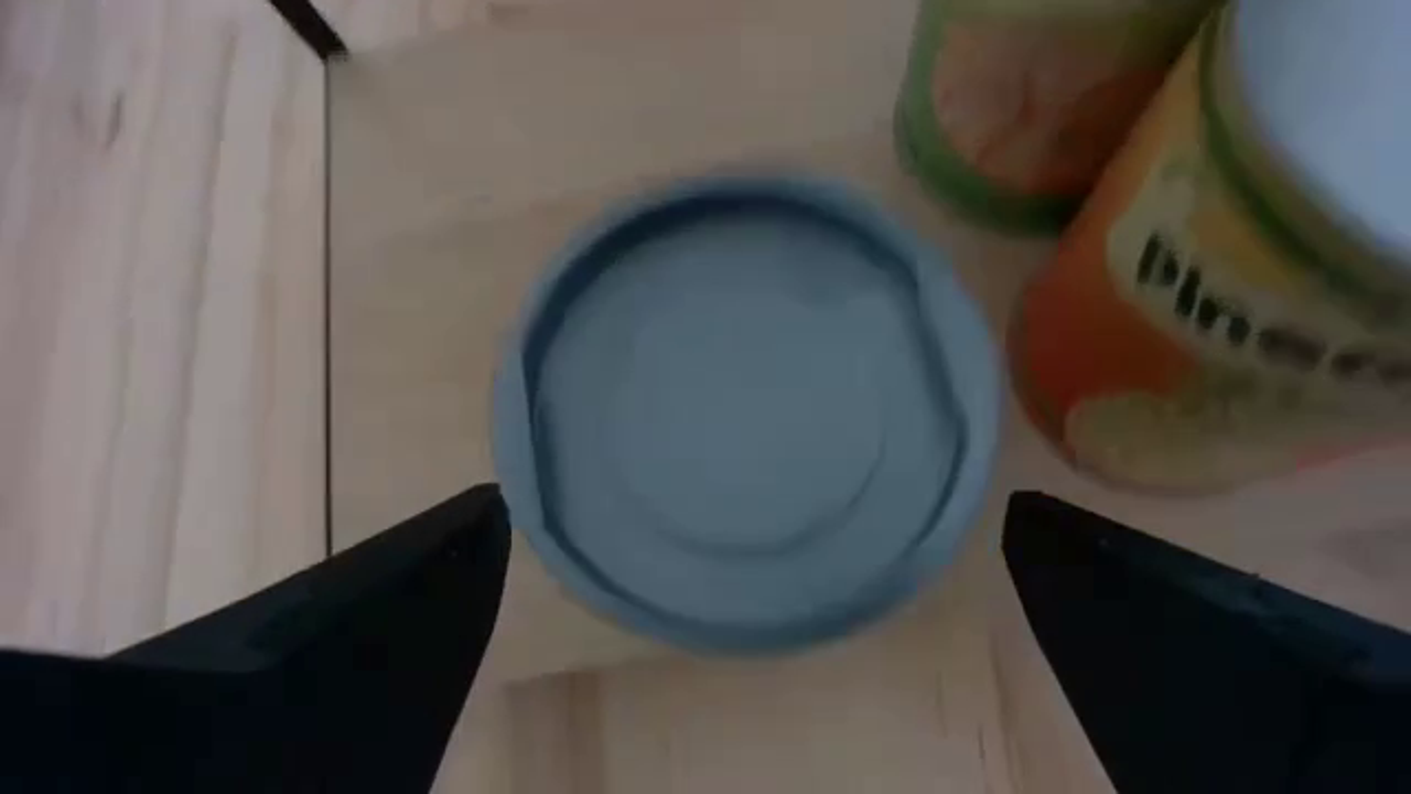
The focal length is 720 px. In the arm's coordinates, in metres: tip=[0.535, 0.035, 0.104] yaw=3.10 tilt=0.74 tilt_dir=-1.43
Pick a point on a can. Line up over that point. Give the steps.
Can: at (1213, 329)
Where the gripper would land: (776, 527)
Offset right in the picture ≈ 0.063 m
Offset up in the picture ≈ 0.024 m
Picture right, in the arm's axes = (cos(yaw), sin(yaw)) = (cos(3.10), sin(3.10)) = (-0.999, 0.042)
Picture up, in the arm's axes = (-sin(yaw), cos(yaw)) = (-0.042, -0.999)
Move = offset right * picture right + offset up * picture up = 0.063 * (-0.999, 0.042) + 0.024 * (-0.042, -0.999) = (-0.064, -0.021) m
New position = tip + move = (0.535, 0.035) + (-0.064, -0.021) = (0.471, 0.014) m
Length of the move = sqrt((-0.064)^2 + (-0.021)^2) = 0.067 m
Lined up to begin with (within 0.02 m)? 0.067 >= 0.02, so no
